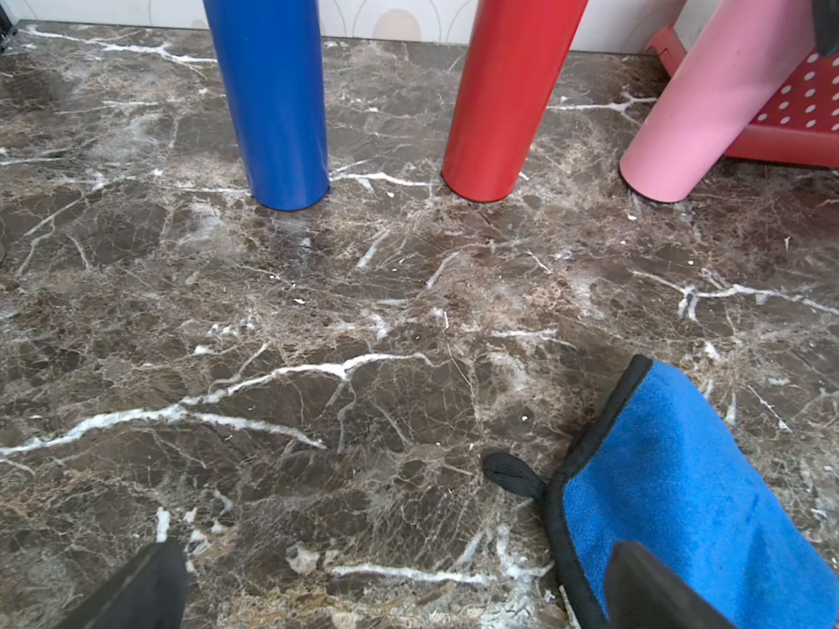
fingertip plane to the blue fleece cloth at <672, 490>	86 millimeters
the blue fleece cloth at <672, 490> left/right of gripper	right
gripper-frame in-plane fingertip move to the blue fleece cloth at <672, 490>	right 133 millimeters; down 70 millimeters
